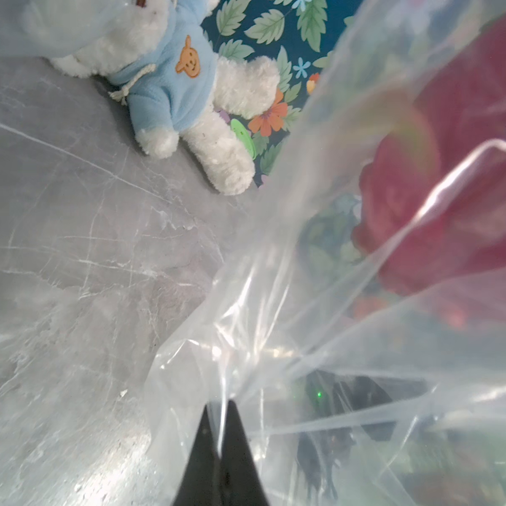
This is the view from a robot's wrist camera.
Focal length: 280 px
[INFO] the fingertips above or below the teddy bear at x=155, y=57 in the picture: Below.
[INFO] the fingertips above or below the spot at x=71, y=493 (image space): Above.
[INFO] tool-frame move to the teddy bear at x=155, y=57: 0.07 meters to the left, 0.13 meters up, 0.28 meters forward.
